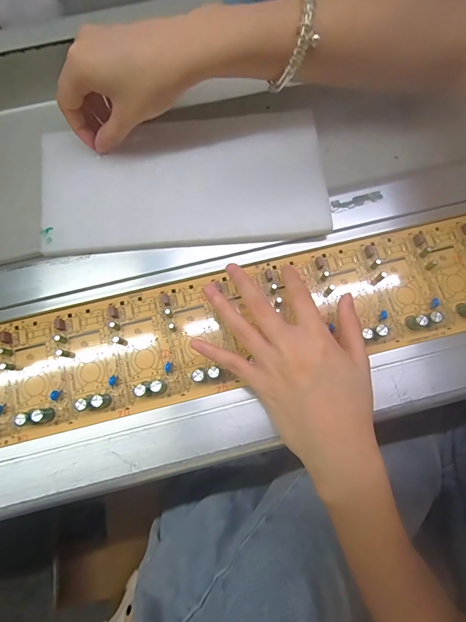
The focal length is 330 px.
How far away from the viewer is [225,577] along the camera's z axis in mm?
302

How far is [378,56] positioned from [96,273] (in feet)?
0.877

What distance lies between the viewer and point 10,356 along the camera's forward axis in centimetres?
26.4

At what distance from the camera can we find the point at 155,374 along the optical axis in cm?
26.0

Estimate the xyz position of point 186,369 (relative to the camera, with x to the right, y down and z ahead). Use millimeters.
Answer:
(-37, 46, 261)

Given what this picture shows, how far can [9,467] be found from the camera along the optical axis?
0.237m

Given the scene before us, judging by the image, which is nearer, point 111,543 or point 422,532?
point 422,532

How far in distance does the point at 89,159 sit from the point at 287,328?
0.218 metres

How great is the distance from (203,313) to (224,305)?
0.036m

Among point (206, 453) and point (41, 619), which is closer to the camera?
point (206, 453)

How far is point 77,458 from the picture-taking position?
0.772 feet

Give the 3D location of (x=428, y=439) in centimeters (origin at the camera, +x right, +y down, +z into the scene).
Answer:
(21.9, 14.4, 36.9)

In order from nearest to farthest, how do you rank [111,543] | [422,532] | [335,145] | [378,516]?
[378,516] → [335,145] → [422,532] → [111,543]

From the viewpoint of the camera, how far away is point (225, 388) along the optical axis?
0.255 metres

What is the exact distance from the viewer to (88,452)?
0.775ft

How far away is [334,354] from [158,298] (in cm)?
14.6

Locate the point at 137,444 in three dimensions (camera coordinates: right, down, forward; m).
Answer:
(-0.069, 0.096, 0.236)

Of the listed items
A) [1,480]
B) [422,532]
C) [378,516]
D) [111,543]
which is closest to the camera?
[378,516]

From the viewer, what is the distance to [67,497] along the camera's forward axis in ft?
0.750

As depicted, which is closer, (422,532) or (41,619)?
(422,532)

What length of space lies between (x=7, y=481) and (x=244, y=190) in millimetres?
282

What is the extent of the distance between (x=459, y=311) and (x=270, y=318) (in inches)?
6.43

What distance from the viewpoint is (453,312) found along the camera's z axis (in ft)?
0.877
